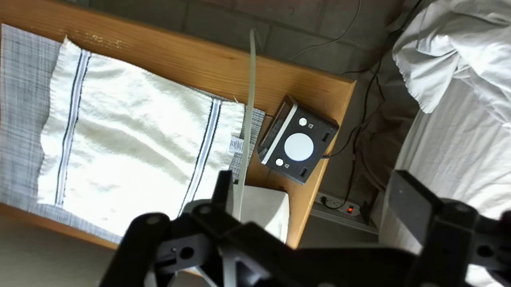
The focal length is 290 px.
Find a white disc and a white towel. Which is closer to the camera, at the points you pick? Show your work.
White disc: at (298, 144), depth ≈ 39.8 cm
White towel: at (137, 134), depth ≈ 48.8 cm
Depths: 39.8 < 48.8
Closer: white disc
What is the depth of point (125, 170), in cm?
50.8
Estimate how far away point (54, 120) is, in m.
0.503
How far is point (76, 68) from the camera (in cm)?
47.3
